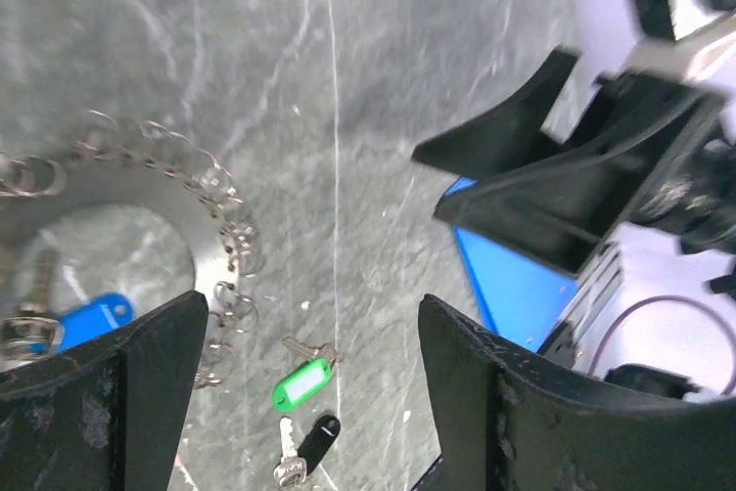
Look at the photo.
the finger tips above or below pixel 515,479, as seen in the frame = Above.
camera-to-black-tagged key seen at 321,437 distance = 0.32 m.
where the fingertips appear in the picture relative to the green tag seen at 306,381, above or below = Above.
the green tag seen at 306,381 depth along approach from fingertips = 0.04 m.
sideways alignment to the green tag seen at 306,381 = Left by 0.01 m.
